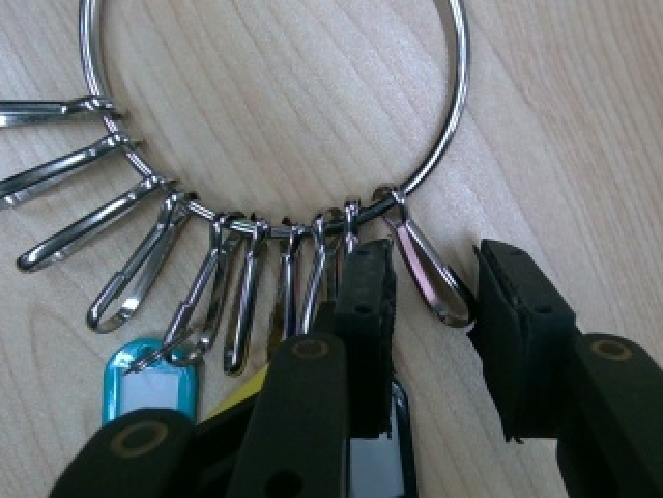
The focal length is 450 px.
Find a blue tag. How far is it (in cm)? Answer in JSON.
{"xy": [150, 382], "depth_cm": 10.8}
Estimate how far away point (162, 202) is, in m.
0.105
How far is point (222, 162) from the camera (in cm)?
10.7
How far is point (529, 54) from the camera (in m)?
0.110
